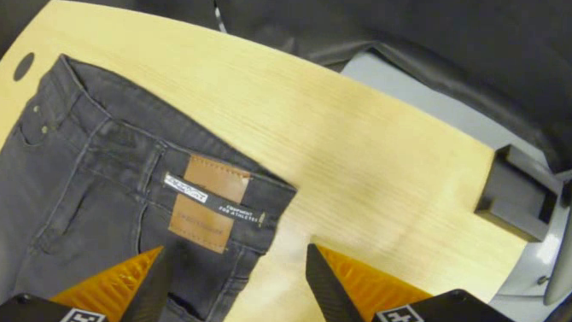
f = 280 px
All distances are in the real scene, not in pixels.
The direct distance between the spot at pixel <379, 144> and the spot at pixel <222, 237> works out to 12 centimetres.
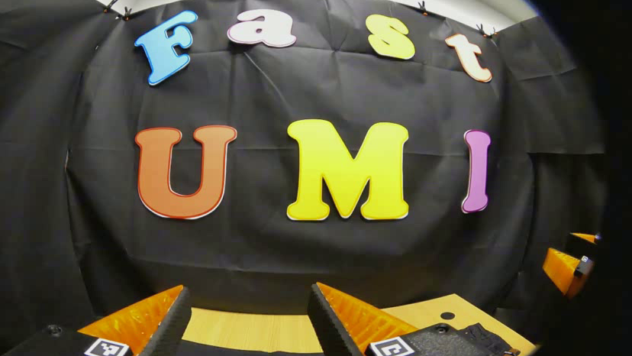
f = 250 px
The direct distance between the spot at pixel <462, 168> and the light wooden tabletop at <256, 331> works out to 88 centimetres.
